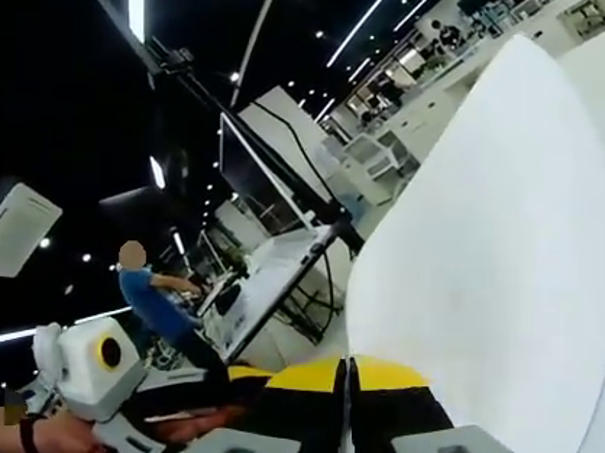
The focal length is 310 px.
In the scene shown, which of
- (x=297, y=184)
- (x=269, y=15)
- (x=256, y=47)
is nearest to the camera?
(x=297, y=184)

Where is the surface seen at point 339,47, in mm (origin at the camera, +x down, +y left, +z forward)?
(-3158, -564, 4696)

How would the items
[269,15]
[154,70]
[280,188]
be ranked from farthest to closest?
[269,15] > [280,188] > [154,70]

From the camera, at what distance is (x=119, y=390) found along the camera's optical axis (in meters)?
0.182

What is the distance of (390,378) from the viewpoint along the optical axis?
0.090 meters

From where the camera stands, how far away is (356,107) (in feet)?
15.931

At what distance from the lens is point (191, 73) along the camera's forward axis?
0.592m

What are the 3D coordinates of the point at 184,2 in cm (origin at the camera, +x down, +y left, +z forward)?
(-207.1, 118.2, 214.1)

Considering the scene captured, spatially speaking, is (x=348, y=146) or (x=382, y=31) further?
(x=382, y=31)

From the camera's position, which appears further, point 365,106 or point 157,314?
point 365,106

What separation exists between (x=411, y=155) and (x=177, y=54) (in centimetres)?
266.3

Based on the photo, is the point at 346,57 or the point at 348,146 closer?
the point at 348,146

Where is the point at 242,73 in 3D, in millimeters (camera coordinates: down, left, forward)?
(-2039, 853, 3690)

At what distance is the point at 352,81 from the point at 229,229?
3360 millimetres

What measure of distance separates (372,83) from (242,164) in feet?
16.354

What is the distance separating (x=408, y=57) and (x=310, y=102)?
1961 millimetres

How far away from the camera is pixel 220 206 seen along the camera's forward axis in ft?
17.019

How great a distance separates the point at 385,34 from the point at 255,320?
577.0 centimetres

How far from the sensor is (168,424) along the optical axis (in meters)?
0.209

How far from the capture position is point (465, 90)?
2171 millimetres

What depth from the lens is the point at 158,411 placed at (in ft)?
0.690

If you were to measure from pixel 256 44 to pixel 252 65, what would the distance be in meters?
0.622

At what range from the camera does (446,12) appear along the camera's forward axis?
3974mm
